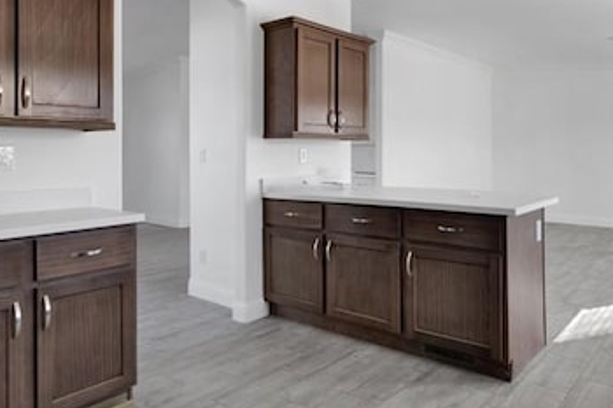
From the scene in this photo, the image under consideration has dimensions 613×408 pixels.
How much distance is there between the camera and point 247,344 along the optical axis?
3562 millimetres

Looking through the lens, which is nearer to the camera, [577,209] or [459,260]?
[459,260]

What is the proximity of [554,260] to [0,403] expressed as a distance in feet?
17.5

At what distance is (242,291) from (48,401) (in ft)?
5.63

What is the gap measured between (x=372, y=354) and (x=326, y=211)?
916mm

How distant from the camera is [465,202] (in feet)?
9.88

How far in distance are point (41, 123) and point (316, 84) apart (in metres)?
1.91

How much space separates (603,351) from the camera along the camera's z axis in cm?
334

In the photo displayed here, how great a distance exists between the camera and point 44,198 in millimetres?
2708

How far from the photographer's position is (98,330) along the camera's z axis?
2.50 meters

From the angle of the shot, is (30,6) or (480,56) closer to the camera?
(30,6)

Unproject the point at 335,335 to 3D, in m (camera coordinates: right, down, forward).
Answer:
(0.20, 0.84, 3.67)

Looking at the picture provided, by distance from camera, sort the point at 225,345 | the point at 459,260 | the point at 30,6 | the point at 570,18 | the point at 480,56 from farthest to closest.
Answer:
the point at 480,56 > the point at 570,18 > the point at 225,345 > the point at 459,260 > the point at 30,6

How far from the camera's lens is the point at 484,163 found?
29.4 ft

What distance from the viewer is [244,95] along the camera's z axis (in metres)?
3.78

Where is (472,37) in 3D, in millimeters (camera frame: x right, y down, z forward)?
(2054, -2063, 6485)

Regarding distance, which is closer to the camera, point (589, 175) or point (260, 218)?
point (260, 218)

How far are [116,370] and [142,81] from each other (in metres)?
7.33

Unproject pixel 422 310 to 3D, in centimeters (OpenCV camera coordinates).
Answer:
(68, 60, 320)

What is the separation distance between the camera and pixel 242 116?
3800 mm

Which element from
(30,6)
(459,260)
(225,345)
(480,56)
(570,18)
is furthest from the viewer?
(480,56)

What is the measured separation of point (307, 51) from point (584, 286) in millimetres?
3242

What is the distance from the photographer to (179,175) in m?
8.54
